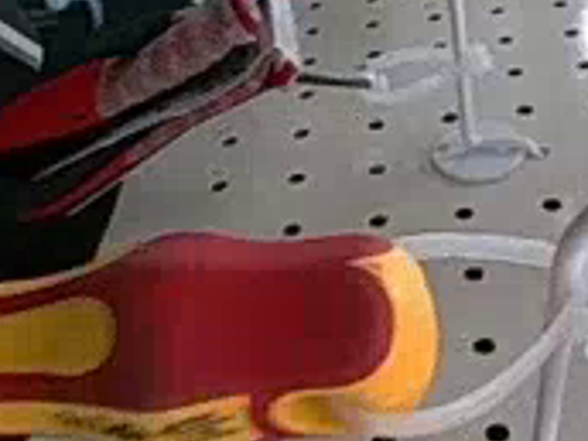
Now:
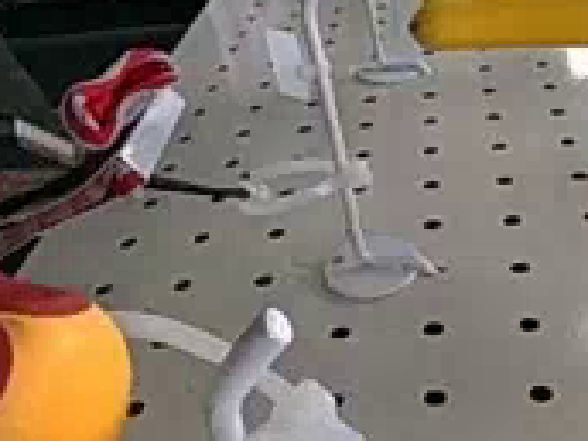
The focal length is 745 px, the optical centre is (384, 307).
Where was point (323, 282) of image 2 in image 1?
[434, 167]
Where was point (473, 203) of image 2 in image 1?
[559, 88]
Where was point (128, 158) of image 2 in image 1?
[282, 49]
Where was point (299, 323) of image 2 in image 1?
[421, 206]
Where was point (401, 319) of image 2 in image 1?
[519, 197]
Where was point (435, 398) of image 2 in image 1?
hidden
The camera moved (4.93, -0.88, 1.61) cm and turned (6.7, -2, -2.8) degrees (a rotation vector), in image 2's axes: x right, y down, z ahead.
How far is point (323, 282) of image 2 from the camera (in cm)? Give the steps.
Match in image 1: (434, 167)
Lens distortion: small
With the camera's turn undone = (434, 167) rotated by (-6.7, 2, 2.8) degrees = (464, 259)
Parallax in x = 464 − 323 = 141 px
Pixels from centre = 464 − 384 = 80 px
Depth = (focal length × move right − pixels from centre × move ahead) / parallax = (745 × 4.93 − 80 × 1.61) / 141 = (3672.85 − 128.8) / 141 = 3544.05 / 141 = 25.1 cm
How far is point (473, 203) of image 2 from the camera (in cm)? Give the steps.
Match in image 1: (559, 88)
Lens distortion: small
With the camera's turn undone = (559, 88) rotated by (-6.7, 2, 2.8) degrees = (590, 188)
Parallax in x = 590 − 473 = 117 px
Pixels from centre = 590 − 384 = 206 px
Depth = (focal length × move right − pixels from centre × move ahead) / parallax = (745 × 4.93 − 206 × 1.61) / 117 = (3672.85 − 331.66) / 117 = 3341.19 / 117 = 28.6 cm
